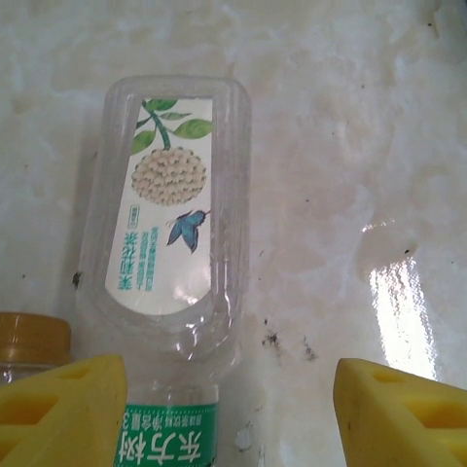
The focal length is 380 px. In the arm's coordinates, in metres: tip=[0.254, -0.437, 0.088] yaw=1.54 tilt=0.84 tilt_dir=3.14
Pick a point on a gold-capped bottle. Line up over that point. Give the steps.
Gold-capped bottle: pixel (5, 341)
Where the gripper would land: (234, 382)
Gap right in the picture ≈ -0.074 m
Gap up in the picture ≈ 0.012 m
Picture right, in the arm's axes = (cos(yaw), sin(yaw)) = (cos(1.54), sin(1.54)) = (0.031, 1.000)
Picture up, in the arm's axes = (-sin(yaw), cos(yaw)) = (-1.000, 0.031)
Move = gap right * picture right + gap up * picture up = -0.074 * (0.031, 1.000) + 0.012 * (-1.000, 0.031) = (-0.014, -0.074) m
Goal = tip + move = (0.254, -0.437) + (-0.014, -0.074) = (0.240, -0.511) m
Length of the move = sqrt((-0.014)^2 + (-0.074)^2) = 0.075 m
Lined up to begin with (within 0.02 m)? 0.075 >= 0.02, so no
